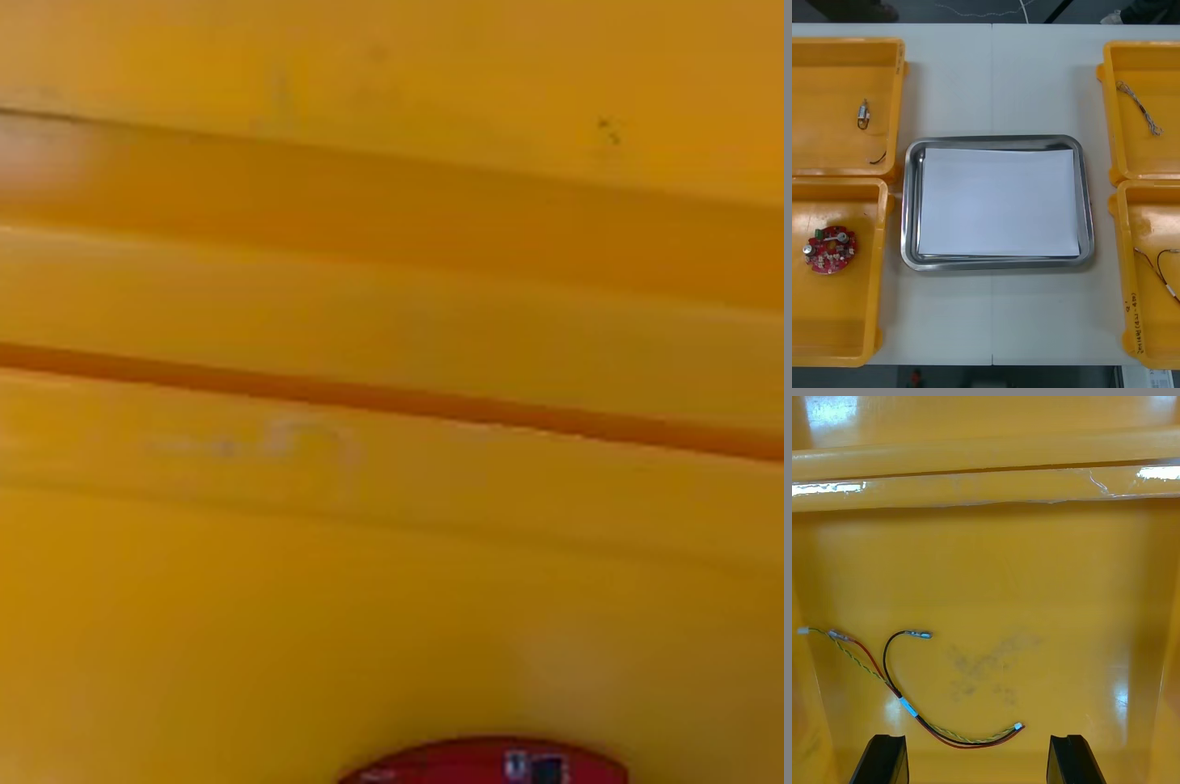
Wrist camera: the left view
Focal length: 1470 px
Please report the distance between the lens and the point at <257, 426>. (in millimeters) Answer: Approximately 179 millimeters
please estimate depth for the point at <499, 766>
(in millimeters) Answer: Approximately 269 millimeters
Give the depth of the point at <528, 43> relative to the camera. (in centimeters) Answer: Approximately 23.5 centimeters
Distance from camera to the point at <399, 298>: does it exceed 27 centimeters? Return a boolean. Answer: False
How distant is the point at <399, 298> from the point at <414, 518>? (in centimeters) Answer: Approximately 2.8 centimeters
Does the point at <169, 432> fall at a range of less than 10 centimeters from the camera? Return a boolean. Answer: False
